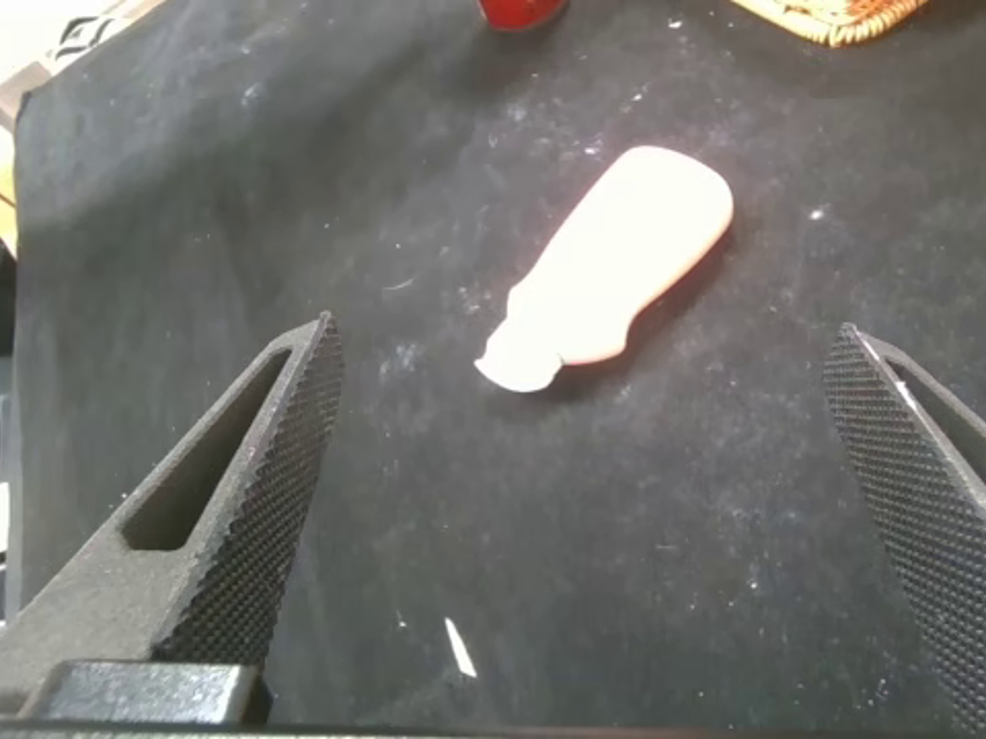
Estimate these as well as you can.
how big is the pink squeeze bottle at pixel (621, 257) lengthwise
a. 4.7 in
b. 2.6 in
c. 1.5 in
a
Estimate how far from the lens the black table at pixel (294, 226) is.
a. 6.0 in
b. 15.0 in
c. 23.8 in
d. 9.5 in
b
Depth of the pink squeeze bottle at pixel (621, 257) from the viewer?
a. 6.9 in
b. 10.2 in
b
